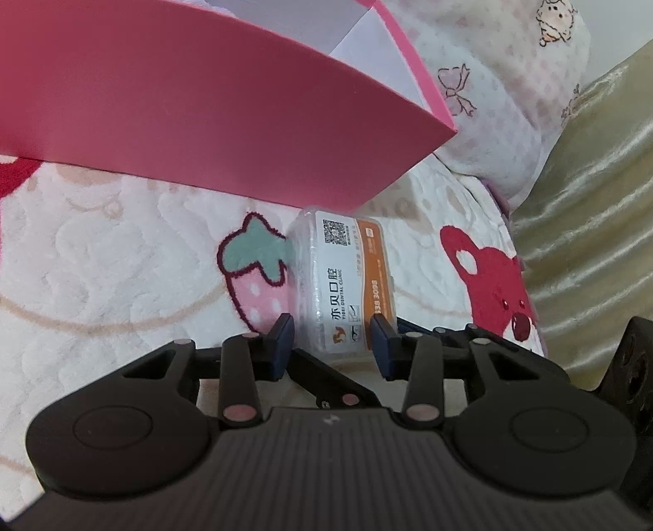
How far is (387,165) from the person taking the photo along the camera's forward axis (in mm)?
173

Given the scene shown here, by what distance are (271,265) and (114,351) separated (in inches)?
3.92

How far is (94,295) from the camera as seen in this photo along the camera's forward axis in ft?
0.38

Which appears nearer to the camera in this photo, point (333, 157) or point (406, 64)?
point (333, 157)

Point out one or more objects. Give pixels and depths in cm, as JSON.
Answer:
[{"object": "pink box", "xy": [192, 117], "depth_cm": 11.8}, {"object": "shiny olive cover", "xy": [596, 242], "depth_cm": 50.0}, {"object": "strawberry", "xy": [254, 271], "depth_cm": 16.9}]

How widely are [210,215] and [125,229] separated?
0.164ft

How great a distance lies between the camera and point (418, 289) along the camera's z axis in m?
0.24

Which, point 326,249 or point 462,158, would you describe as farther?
point 462,158

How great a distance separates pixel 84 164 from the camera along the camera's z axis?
0.416 ft

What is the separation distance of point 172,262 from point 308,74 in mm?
110

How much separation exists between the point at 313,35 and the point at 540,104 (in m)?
0.32

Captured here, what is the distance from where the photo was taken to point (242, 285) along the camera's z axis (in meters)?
0.16

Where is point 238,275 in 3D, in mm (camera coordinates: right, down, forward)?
(-47, 6, 163)

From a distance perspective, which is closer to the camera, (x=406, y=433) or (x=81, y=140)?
(x=406, y=433)

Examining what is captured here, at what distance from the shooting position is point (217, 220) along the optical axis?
0.555ft

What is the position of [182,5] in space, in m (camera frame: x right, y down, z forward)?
(-0.048, -0.085, 0.067)

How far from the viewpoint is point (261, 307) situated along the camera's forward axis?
0.16 meters

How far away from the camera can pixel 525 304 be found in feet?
1.11
